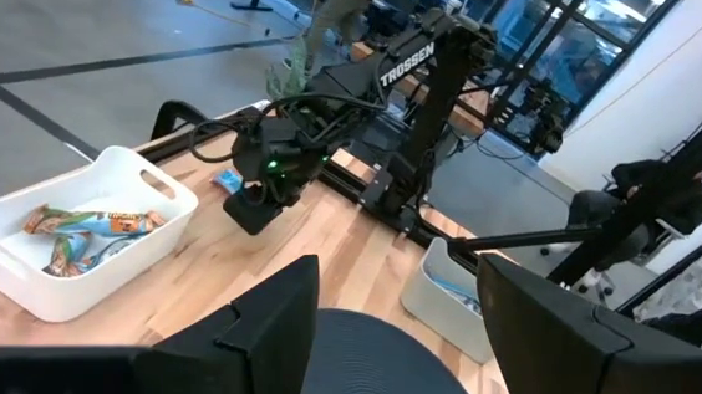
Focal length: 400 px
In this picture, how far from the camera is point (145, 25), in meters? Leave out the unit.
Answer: 3.18
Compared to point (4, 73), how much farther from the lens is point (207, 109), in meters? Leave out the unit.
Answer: 0.65
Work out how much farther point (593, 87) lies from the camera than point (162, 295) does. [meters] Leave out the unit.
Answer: 3.44
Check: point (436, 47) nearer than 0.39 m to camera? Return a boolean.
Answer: false
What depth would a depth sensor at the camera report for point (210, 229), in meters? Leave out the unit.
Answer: 0.61
